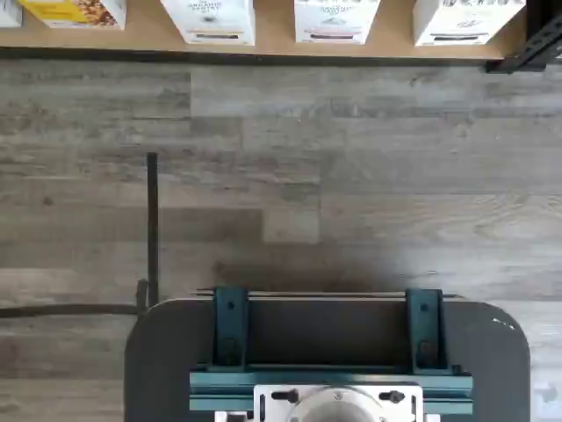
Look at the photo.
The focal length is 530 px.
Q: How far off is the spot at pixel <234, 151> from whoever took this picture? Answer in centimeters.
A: 99.6 cm.
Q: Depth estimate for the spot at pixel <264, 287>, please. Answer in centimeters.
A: 98.6 cm.
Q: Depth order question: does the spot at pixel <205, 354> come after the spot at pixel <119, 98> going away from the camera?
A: Nope.
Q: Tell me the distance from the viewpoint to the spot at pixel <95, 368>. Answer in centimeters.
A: 98.6 cm.
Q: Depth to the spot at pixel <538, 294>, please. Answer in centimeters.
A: 97.8 cm.
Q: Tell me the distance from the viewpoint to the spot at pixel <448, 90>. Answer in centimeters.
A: 99.2 cm.
